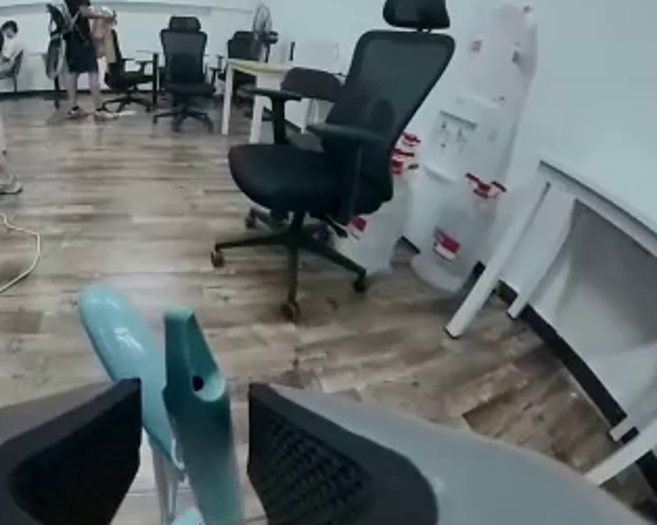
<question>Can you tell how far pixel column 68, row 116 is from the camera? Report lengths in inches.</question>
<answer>93.0 inches</answer>
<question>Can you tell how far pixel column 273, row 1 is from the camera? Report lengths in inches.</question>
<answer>135.9 inches</answer>
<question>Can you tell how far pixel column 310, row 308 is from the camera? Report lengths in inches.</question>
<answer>48.8 inches</answer>
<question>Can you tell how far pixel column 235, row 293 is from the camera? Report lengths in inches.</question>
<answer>45.7 inches</answer>
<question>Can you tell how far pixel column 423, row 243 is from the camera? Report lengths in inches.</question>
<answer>70.8 inches</answer>
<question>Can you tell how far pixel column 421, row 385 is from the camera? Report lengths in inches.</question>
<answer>43.7 inches</answer>
